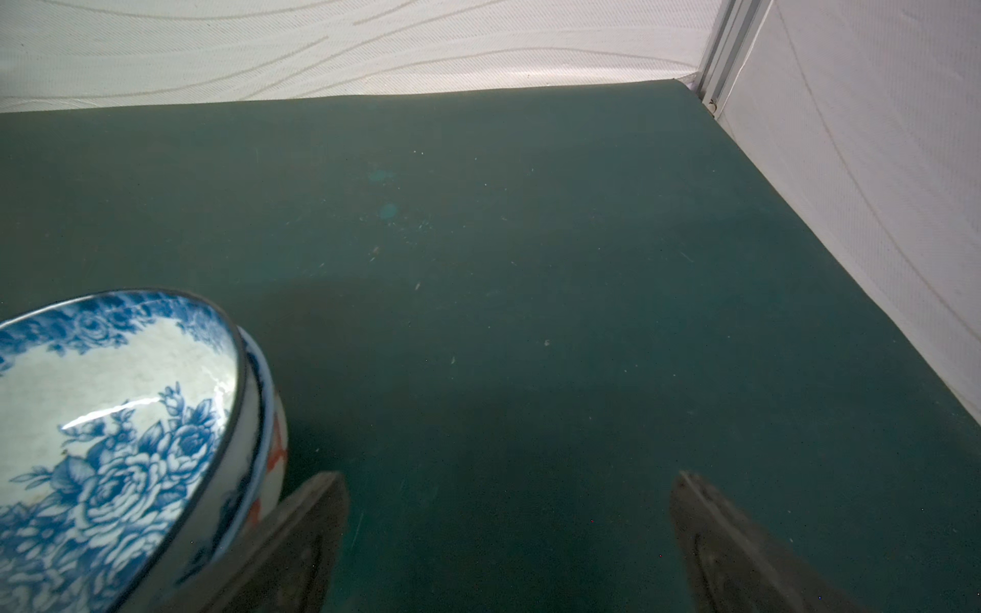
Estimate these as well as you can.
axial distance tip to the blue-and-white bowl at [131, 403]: 4.3cm.
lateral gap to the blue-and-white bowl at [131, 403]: 15.0cm left.
